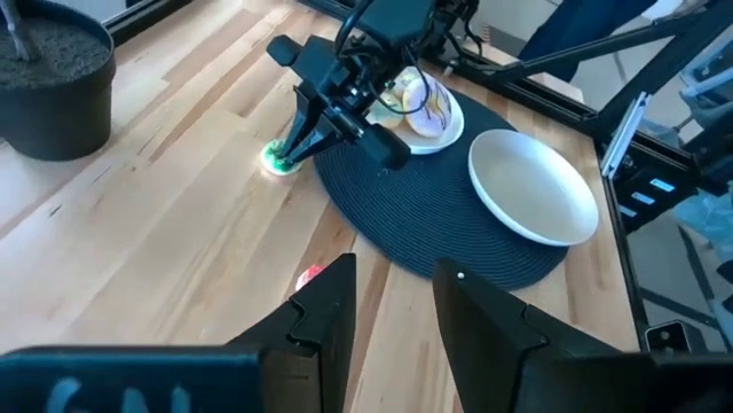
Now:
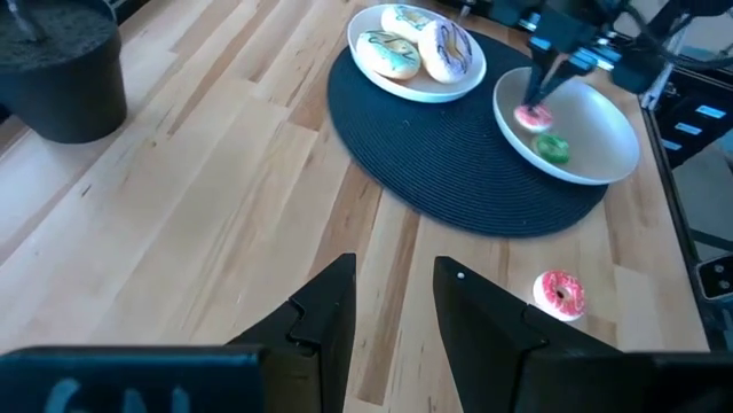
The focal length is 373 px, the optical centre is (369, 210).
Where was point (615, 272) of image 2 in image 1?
hidden
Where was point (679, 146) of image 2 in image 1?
[635, 213]
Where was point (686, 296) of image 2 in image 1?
hidden
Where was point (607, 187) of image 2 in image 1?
[568, 249]
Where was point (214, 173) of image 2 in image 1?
[191, 204]
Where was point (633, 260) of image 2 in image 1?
[589, 322]
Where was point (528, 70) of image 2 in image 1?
[503, 133]
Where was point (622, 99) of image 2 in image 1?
[585, 165]
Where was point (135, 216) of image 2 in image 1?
[104, 240]
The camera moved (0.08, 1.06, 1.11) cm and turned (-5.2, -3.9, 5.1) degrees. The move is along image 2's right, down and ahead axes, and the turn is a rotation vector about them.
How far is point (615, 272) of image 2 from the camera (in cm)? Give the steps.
Same point in image 1: hidden, so can't triangulate
Depth by eye ≈ 40.3 cm
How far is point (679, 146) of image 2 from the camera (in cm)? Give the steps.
Same point in image 1: (635, 213)
Lens distortion: small
Without the rotation = (635, 213) rotated by (5.2, 3.9, -5.1) degrees = (675, 152)
Parallax in y = 152 - 146 = 6 px, too small to triangulate
Depth by eye ≈ 73.9 cm
